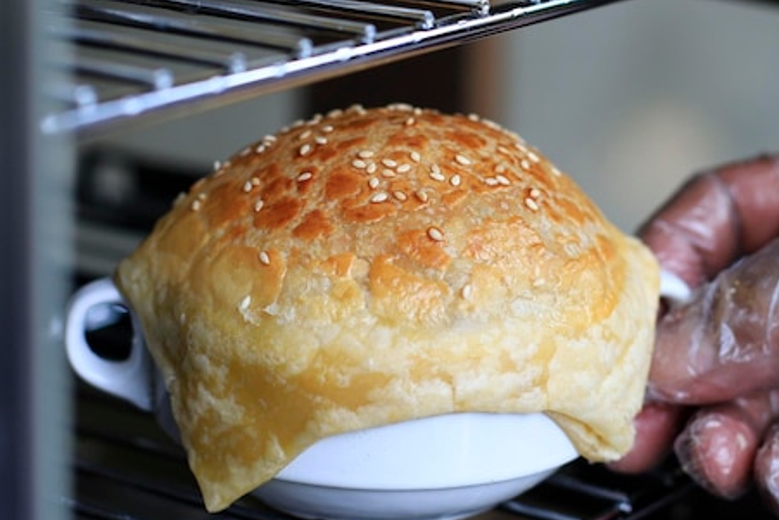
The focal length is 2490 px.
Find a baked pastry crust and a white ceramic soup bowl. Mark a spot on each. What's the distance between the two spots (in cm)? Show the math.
Baked pastry crust: at (386, 292), depth ≈ 54.0 cm
White ceramic soup bowl: at (354, 455), depth ≈ 54.8 cm
Difference in the image plane ≈ 3.7 cm
Depth difference = 54.8 − 54.0 = 0.8 cm
Distance = √(difference in the image plane² + depth difference²) = √(3.7² + 0.8²) = 3.8 cm
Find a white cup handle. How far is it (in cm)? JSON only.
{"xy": [101, 367], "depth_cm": 57.9}
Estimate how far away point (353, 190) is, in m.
0.56
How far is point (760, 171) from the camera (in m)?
0.67
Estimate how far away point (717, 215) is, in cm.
66.4
